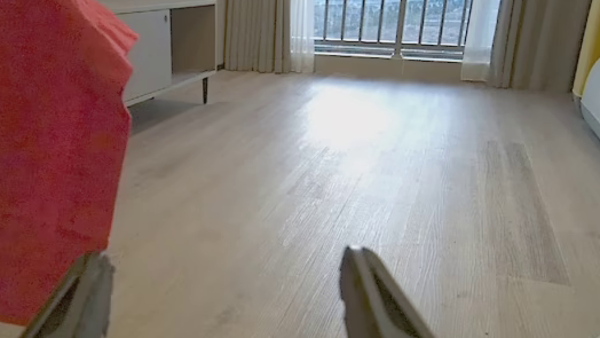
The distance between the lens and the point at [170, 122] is two hundred thirty-six centimetres.
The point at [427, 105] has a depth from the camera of two hundred eighty-three centimetres.
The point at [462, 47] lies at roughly three hundred sixty centimetres from the camera.
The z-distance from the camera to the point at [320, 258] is one hundred thirty centimetres.
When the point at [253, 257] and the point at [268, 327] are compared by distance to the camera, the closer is the point at [268, 327].
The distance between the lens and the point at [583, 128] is two hundred fifty-four centimetres.
